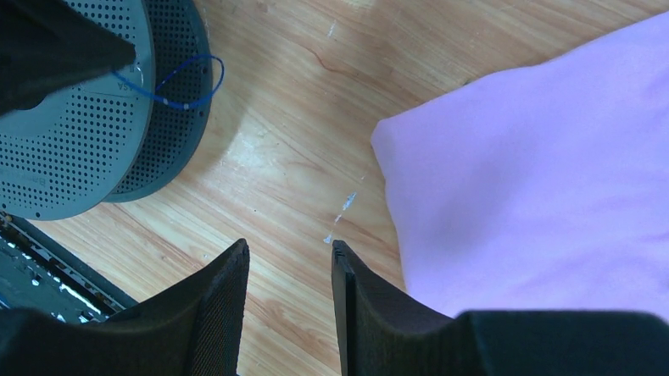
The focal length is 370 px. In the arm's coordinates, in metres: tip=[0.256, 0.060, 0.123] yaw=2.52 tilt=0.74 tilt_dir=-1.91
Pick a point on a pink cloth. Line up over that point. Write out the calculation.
Pink cloth: at (525, 161)
Where the gripper would land: (337, 203)
Gap right in the picture ≈ 0.107 m
Gap up in the picture ≈ 0.032 m
Picture right, in the arm's axes = (cos(yaw), sin(yaw)) = (cos(2.52), sin(2.52)) = (-0.813, 0.582)
Picture up, in the arm's axes = (-sin(yaw), cos(yaw)) = (-0.582, -0.813)
Move = gap right × picture right + gap up × picture up = 0.107 × (-0.813, 0.582) + 0.032 × (-0.582, -0.813) = (-0.106, 0.036) m
Target = tip + move = (0.256, 0.060) + (-0.106, 0.036) = (0.150, 0.096) m
Length of the move = √((-0.106)² + 0.036²) = 0.112 m
Already lined up (within 0.02 m)? 0.112 ≥ 0.02, so no
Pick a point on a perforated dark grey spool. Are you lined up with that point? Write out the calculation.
Perforated dark grey spool: at (175, 130)
Where the gripper would land: (337, 203)
Gap right in the picture ≈ -0.124 m
Gap up in the picture ≈ 0.051 m
Picture right, in the arm's axes = (cos(yaw), sin(yaw)) = (cos(2.52), sin(2.52)) = (-0.813, 0.582)
Picture up, in the arm's axes = (-sin(yaw), cos(yaw)) = (-0.582, -0.813)
Move = gap right × picture right + gap up × picture up = -0.124 × (-0.813, 0.582) + 0.051 × (-0.582, -0.813) = (0.071, -0.114) m
Target = tip + move = (0.256, 0.060) + (0.071, -0.114) = (0.327, -0.054) m
Length of the move = √(0.071² + (-0.114)²) = 0.134 m
Lined up (within 0.02 m)? 0.134 ≥ 0.02, so no
